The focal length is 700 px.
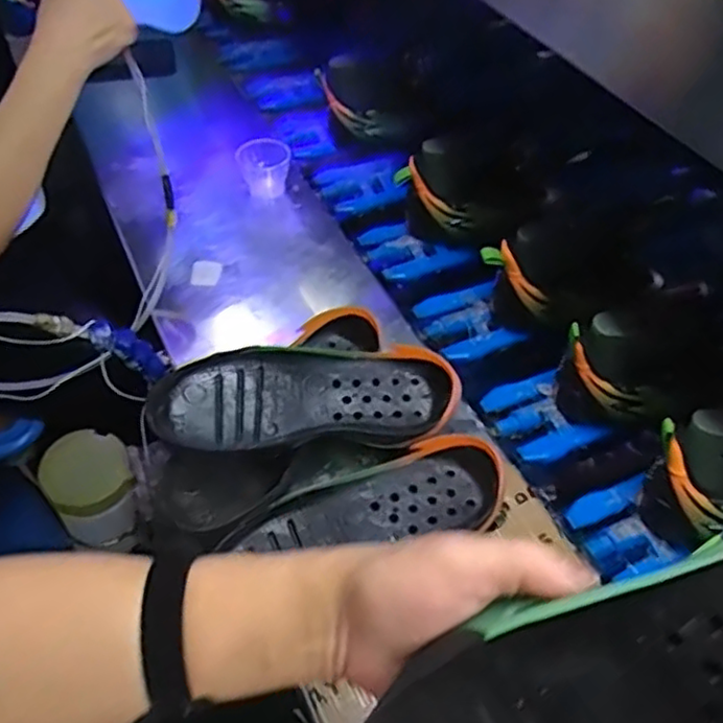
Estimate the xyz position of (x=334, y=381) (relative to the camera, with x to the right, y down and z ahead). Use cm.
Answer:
(-2.3, 1.8, 61.0)

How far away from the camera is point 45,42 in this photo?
63.7 cm

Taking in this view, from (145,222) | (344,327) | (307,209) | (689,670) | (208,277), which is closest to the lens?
(689,670)

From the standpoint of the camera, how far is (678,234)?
0.928 metres

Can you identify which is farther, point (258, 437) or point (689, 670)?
point (258, 437)

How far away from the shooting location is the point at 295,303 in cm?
76.2

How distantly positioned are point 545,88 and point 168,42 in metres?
0.618

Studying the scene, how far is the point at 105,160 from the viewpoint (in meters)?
1.153

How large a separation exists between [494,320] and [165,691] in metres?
0.500

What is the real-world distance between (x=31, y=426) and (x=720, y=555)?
2.879 feet

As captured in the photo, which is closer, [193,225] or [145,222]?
[193,225]

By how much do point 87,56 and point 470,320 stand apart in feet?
1.516

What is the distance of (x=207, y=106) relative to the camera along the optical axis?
1197 mm

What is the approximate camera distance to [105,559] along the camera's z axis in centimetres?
35.6

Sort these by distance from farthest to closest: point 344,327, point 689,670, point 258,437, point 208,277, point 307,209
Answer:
point 307,209 > point 208,277 > point 344,327 > point 258,437 > point 689,670

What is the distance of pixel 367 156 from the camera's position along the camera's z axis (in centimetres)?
101.3

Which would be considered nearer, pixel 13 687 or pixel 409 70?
pixel 13 687

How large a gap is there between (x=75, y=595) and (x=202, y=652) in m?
0.070

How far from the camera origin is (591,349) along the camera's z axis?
62.5 cm

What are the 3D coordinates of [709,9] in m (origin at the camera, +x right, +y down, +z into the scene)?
(0.445, -0.449, 0.895)

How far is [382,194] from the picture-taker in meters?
0.941

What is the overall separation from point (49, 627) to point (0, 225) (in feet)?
1.427

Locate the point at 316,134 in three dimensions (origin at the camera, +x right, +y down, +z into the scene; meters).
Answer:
(-0.067, -0.337, 1.039)
